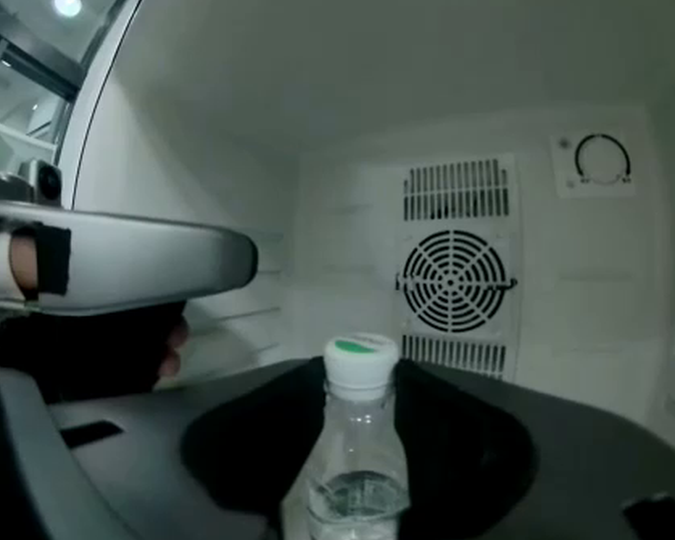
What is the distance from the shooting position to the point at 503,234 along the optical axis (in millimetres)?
155

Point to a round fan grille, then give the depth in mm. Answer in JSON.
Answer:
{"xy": [456, 284], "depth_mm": 170}

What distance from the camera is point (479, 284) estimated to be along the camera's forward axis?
0.530 feet

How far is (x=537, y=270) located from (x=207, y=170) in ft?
0.91

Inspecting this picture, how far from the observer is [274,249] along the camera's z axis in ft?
0.85

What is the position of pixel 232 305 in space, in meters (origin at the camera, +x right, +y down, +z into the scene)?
(-0.099, 0.034, 0.224)

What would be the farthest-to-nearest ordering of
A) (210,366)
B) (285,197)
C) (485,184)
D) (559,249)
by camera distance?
(285,197) > (210,366) > (485,184) > (559,249)

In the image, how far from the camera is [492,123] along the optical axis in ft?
0.48

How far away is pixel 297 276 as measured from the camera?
276mm

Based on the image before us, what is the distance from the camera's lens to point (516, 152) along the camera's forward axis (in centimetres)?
14.4

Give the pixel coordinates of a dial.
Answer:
[600, 160]

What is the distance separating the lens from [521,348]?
0.484 ft

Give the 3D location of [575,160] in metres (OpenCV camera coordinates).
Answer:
(0.176, -0.077, 0.117)

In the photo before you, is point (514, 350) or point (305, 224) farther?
point (305, 224)

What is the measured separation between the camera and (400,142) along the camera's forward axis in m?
0.20

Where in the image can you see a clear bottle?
[358,471]

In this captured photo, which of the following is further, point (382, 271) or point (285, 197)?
point (285, 197)

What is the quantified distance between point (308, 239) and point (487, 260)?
0.18m

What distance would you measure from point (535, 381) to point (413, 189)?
0.18 m

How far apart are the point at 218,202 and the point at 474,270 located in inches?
8.69

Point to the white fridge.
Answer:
(553, 70)
